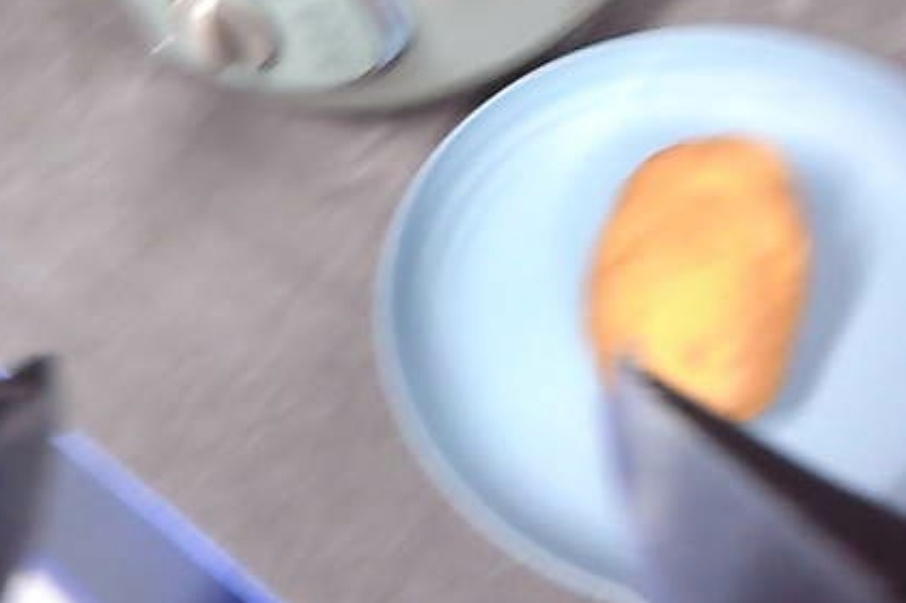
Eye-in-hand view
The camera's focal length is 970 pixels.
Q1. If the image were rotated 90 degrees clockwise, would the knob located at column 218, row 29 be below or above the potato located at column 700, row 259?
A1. above

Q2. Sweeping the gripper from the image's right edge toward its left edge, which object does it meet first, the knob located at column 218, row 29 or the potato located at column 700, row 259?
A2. the potato

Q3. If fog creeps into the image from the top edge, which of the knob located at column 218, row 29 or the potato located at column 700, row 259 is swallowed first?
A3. the knob

